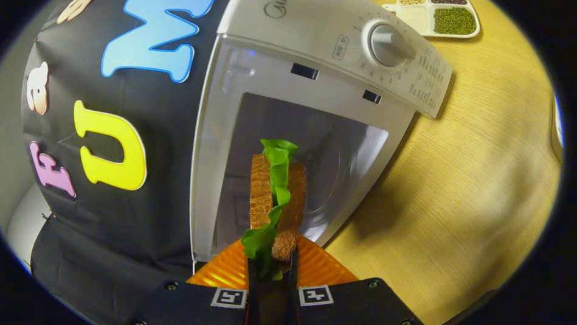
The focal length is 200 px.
Operator: The round grey dial at (388,44) — depth? No need to be exact.
Robot: 0.11 m
Operator: What's the distance from my viewpoint to the microwave oven at (315,71)? No need to be exact.
Robot: 0.13 m
Operator: How far away does the spot at pixel (166,129) sit from the point where this was shot? No need to be exact.
Robot: 0.42 m
Operator: How far back from the lens is the spot at pixel (428,139)? No need to be exact.
Robot: 0.20 m
Operator: From this vantage point, how far off is the spot at pixel (129,104)? No need to be exact.
Robot: 0.35 m
